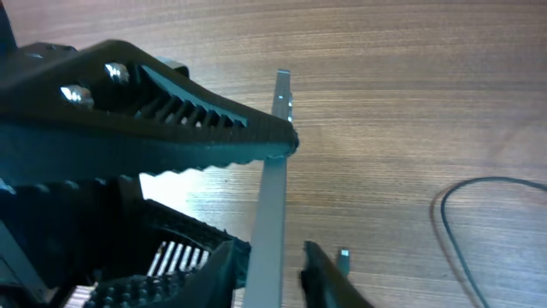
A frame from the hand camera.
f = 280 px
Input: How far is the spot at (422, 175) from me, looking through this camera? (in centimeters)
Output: 34.3 cm
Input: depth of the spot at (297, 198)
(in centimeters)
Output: 35.9 cm
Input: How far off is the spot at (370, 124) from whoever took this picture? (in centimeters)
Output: 36.7 cm
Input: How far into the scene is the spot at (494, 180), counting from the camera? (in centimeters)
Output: 33.1 cm
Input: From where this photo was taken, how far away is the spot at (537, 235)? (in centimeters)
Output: 31.1 cm
